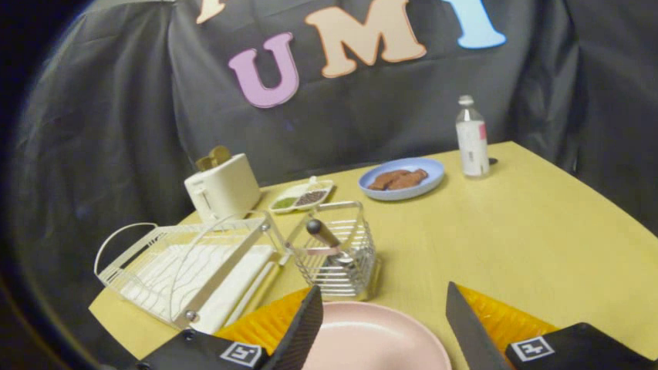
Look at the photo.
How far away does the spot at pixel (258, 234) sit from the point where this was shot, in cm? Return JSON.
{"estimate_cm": 38.1}
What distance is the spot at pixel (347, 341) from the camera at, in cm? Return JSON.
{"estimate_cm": 22.4}
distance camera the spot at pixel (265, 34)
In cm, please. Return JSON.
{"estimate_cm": 83.4}
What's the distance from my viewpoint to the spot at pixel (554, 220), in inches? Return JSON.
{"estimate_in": 10.8}
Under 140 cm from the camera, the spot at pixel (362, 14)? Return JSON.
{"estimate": true}
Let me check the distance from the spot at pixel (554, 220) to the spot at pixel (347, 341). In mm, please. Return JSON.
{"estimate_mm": 363}
